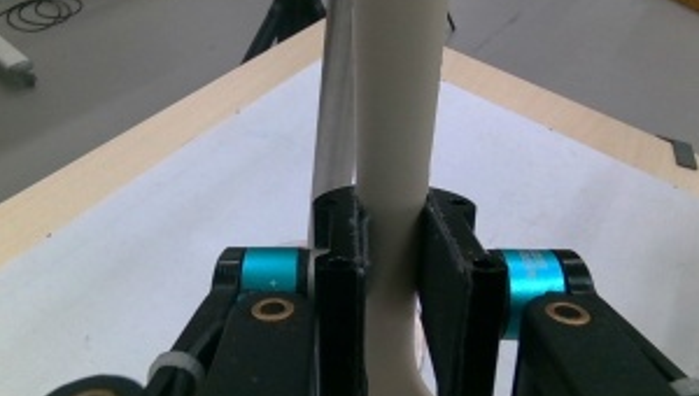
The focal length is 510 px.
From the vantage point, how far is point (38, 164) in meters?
1.270

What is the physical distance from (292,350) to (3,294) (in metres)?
0.353

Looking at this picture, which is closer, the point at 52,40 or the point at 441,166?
the point at 441,166

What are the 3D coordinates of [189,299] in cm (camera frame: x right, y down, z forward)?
(-11.0, 7.0, 34.4)

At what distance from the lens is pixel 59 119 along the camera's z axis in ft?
4.558

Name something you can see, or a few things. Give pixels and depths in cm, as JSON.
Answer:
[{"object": "brass-ringed pivot", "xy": [271, 308], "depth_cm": 7.3}, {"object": "bright turquoise collar", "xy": [532, 276], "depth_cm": 7.3}]

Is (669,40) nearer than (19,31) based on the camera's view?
No

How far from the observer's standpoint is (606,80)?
189.5cm

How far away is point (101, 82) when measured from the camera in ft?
4.997

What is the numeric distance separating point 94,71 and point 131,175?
134.2cm

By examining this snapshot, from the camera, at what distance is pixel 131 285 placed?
34.6 cm

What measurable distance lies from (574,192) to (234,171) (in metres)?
0.307

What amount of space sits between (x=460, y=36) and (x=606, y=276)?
1752 millimetres

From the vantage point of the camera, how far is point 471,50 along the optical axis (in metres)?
1.929

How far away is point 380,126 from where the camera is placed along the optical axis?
0.083 meters

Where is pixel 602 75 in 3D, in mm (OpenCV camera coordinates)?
(944, -457, 1908)

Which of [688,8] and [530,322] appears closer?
[530,322]

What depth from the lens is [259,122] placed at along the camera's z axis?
482 mm
